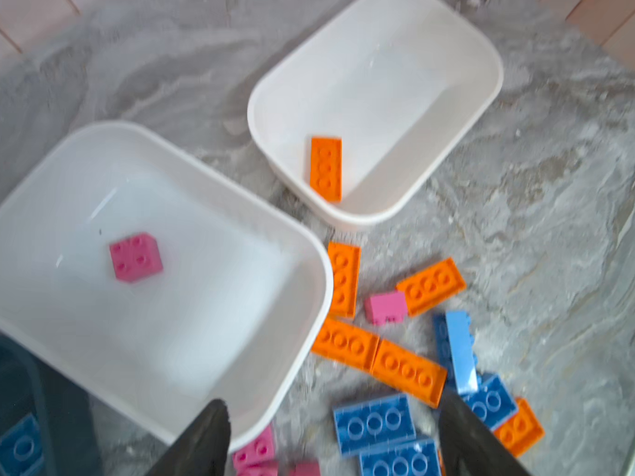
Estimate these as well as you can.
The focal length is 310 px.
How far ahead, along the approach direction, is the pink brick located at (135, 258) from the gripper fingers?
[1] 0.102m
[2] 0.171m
[2] 0.171m
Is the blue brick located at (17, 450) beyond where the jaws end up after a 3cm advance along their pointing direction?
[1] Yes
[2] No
[1] Yes
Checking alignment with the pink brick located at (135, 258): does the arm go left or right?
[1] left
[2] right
[1] left
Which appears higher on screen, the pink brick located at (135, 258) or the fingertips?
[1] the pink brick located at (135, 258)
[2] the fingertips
[1] the pink brick located at (135, 258)
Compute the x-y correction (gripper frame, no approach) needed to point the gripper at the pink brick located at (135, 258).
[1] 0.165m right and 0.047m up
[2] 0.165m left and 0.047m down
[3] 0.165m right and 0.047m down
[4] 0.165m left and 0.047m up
[2] 0.165m left and 0.047m down
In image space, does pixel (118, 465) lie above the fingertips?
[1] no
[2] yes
[1] no
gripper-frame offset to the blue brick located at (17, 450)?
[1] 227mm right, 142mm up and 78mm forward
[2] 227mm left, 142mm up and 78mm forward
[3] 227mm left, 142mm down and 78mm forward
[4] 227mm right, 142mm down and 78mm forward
[3] 227mm left, 142mm down and 78mm forward
